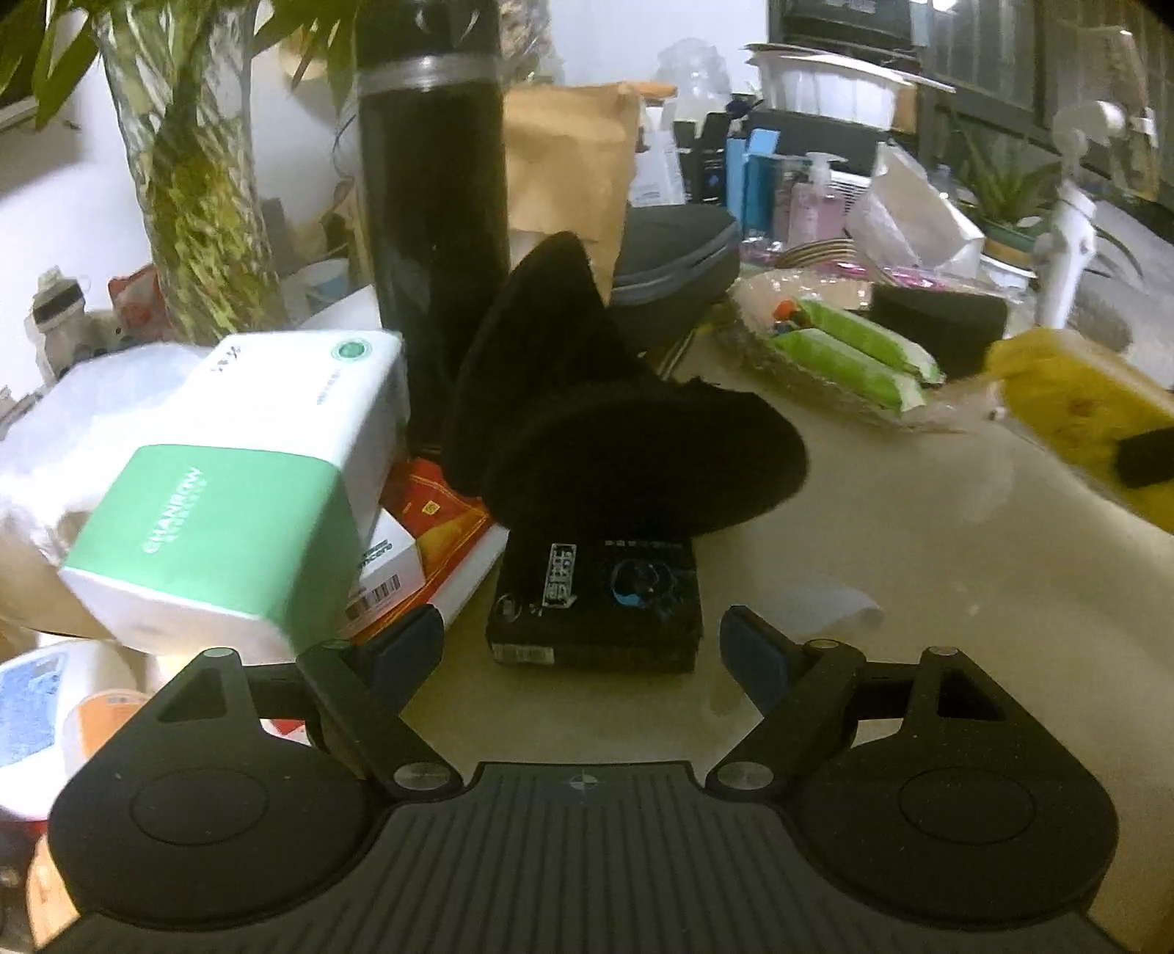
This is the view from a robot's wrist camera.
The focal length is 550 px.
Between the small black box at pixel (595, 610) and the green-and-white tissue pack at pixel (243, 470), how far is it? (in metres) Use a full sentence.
The actual distance between the green-and-white tissue pack at pixel (243, 470) and the small black box at pixel (595, 610) is close to 0.125 metres.
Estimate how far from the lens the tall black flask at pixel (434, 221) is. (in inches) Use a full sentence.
Measured from the camera, the tall black flask at pixel (434, 221) is 7.9 inches away.
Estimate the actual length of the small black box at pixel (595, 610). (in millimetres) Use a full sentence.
In real life, the small black box at pixel (595, 610) is about 72 millimetres long.
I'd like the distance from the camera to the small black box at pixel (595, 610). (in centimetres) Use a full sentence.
The small black box at pixel (595, 610) lies at roughly 18.5 centimetres from the camera.
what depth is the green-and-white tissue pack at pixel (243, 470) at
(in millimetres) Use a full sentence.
The green-and-white tissue pack at pixel (243, 470) is at a depth of 144 millimetres.
